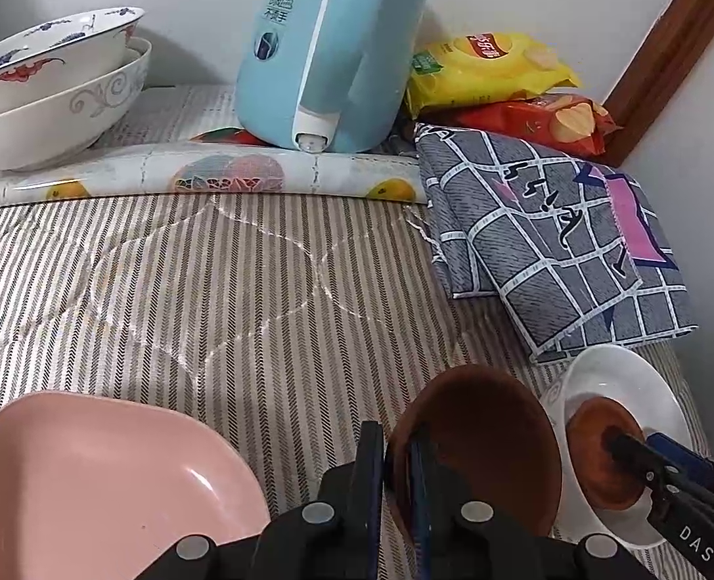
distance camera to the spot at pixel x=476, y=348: 25 cm.
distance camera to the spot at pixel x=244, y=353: 21 cm.
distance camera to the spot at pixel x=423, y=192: 30 cm.
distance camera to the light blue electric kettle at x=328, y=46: 20 cm.
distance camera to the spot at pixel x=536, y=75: 32 cm.
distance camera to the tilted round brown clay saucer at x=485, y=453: 13 cm.
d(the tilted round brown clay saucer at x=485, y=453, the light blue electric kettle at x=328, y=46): 22 cm.
